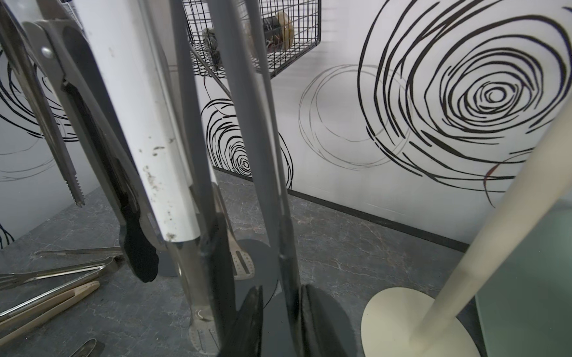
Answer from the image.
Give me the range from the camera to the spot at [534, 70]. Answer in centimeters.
It's about 25.3 centimeters away.
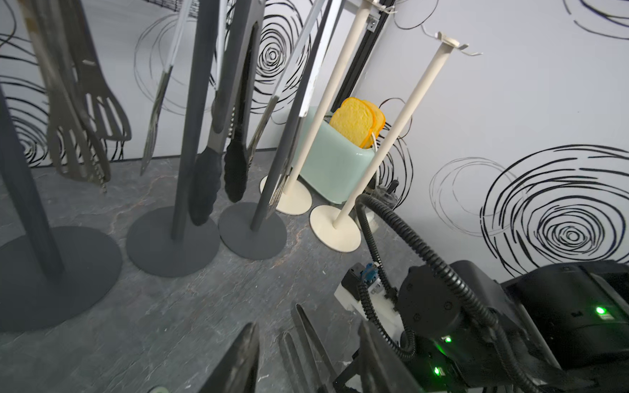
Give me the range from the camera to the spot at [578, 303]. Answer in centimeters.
It's about 19.1 centimeters away.
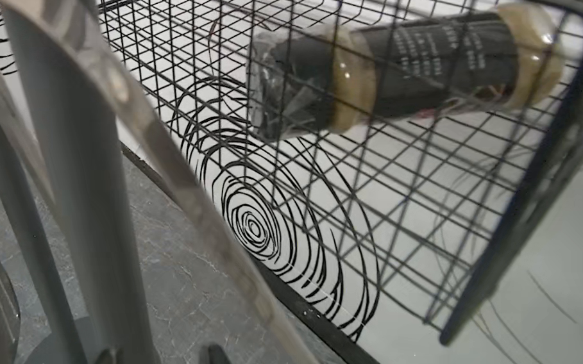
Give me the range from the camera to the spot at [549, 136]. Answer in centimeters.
It's about 9.2 centimeters away.
